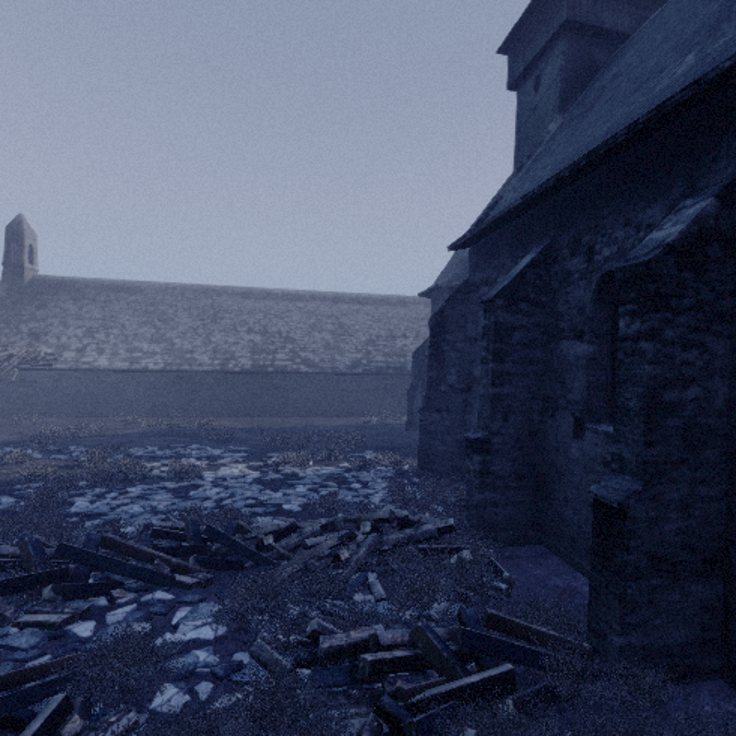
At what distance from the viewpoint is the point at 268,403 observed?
3184 cm

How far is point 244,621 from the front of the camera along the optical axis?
6914 mm

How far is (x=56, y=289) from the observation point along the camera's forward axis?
34949 mm

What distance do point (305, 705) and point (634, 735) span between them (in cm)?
313

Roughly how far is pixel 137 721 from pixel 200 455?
14.3m

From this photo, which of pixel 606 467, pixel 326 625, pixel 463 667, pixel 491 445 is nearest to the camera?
pixel 463 667

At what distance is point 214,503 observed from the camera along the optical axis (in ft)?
40.7

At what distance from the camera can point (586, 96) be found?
42.7 ft

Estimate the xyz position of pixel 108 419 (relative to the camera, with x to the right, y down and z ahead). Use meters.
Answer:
(-14.62, 2.94, 29.05)

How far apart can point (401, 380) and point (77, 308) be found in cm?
2204

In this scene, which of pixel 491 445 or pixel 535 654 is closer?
pixel 535 654

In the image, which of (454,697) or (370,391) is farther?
(370,391)

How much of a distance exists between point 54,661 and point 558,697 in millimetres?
5485

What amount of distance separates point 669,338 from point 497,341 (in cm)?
429

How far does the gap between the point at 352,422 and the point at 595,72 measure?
20607 mm

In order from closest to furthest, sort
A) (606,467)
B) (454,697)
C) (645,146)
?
(454,697), (645,146), (606,467)

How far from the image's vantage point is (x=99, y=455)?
1736 cm

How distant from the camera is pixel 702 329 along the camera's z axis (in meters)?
5.33

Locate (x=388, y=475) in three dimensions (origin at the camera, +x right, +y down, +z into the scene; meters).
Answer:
(0.72, 3.41, 15.32)

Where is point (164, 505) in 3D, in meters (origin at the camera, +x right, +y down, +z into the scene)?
(-4.90, 3.35, 12.31)

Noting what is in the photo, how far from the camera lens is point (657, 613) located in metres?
5.30

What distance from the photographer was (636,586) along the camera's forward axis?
17.2 feet

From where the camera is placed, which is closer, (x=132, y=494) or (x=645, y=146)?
(x=645, y=146)
